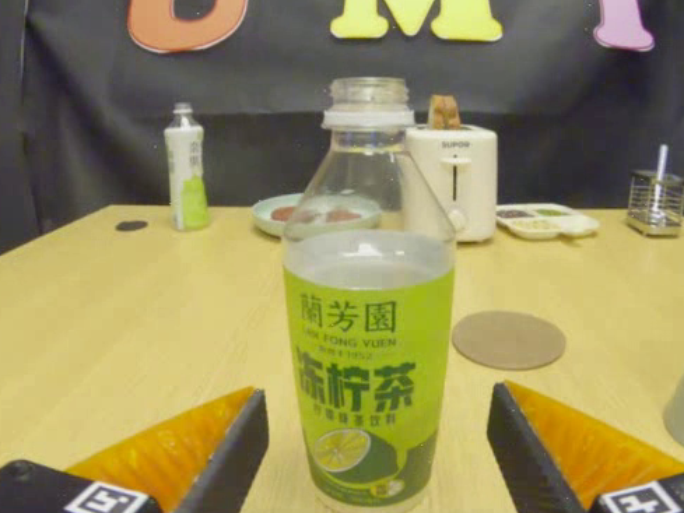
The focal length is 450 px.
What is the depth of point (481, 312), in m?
0.374
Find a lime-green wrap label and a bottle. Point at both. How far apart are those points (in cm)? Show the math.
Lime-green wrap label: pixel (368, 334), depth ≈ 13.2 cm
Bottle: pixel (368, 229), depth ≈ 13.5 cm
Difference across the image ≈ 3.6 cm
Depth difference = 13.5 − 13.2 = 0.3 cm
Straight-line distance = √(difference across the image² + depth difference²) = √(3.6² + 0.3²) = 3.6 cm
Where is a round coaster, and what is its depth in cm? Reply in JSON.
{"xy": [511, 341], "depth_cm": 31.9}
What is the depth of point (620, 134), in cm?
83.0
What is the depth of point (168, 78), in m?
0.799
